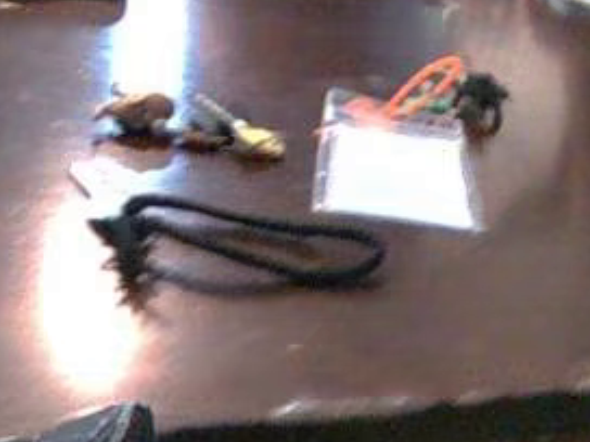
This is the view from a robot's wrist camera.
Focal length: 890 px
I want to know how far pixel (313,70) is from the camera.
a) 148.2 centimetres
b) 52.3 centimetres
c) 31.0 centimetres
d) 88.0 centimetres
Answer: b)
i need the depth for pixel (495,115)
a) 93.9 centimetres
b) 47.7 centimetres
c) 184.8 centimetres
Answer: b)
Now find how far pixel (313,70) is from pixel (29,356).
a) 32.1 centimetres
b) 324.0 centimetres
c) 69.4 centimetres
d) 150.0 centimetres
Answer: a)
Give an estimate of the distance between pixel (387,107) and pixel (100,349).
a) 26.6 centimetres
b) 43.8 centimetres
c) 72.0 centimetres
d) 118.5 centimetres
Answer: a)
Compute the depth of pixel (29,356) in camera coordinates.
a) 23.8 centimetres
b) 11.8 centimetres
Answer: a)
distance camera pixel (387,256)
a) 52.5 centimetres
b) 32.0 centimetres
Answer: b)
